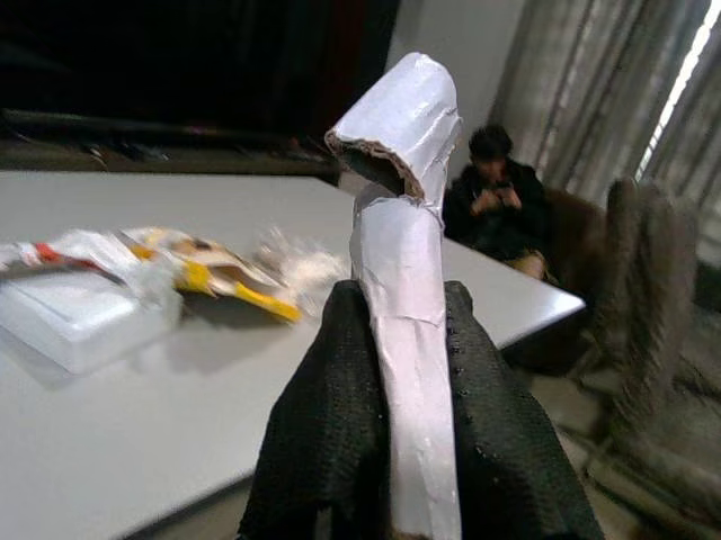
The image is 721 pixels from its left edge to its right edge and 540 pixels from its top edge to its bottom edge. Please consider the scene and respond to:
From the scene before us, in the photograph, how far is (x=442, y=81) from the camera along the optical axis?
0.317 ft

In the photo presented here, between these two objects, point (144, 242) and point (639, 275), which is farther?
point (639, 275)

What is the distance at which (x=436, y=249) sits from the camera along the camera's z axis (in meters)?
0.079

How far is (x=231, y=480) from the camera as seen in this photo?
0.996ft

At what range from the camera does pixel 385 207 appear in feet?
0.267

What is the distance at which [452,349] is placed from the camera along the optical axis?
6.7 centimetres

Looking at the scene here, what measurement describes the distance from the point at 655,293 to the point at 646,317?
0.054m

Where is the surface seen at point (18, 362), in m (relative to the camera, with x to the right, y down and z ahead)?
(-0.267, 0.075, 0.357)

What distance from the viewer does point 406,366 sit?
0.206 feet

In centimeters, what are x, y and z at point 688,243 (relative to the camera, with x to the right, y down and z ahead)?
(65.8, -4.6, 91.2)

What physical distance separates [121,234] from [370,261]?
1.704ft

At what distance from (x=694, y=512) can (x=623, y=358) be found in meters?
0.309

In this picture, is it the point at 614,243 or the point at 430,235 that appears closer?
the point at 430,235

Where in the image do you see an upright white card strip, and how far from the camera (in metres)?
(404,224), 0.079 metres

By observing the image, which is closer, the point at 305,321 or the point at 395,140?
the point at 395,140

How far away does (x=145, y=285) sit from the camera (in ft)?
1.378

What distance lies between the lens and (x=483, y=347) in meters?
0.068

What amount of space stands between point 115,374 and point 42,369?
0.052 metres
